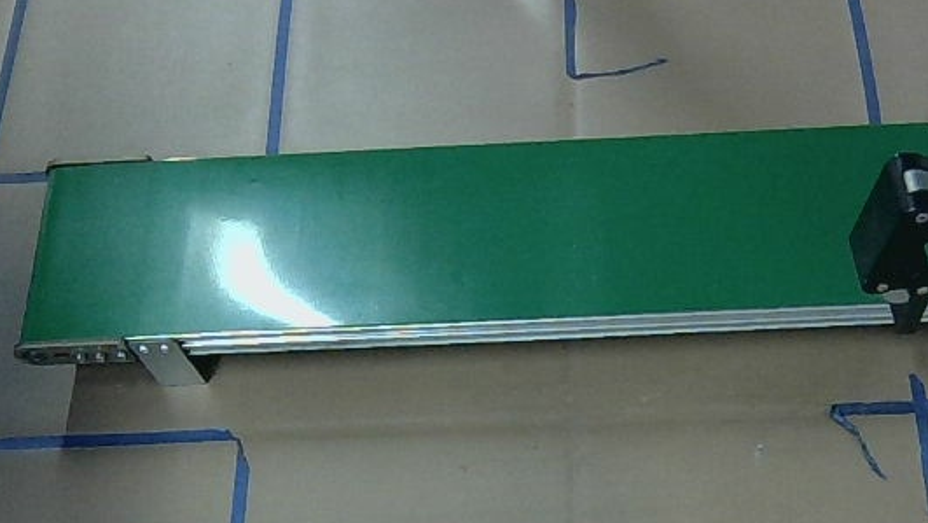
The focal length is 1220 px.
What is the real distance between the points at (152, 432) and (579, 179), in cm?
36.5
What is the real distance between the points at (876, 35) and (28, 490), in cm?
75.7
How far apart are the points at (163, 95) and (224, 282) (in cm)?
26.4
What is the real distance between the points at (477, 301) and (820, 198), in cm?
25.6
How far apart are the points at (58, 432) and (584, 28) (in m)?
0.538
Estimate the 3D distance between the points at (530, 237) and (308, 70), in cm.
29.9
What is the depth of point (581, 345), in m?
0.909
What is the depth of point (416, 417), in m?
0.892
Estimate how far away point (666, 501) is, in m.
0.859
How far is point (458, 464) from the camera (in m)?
0.871
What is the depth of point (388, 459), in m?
0.878
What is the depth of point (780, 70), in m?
1.006
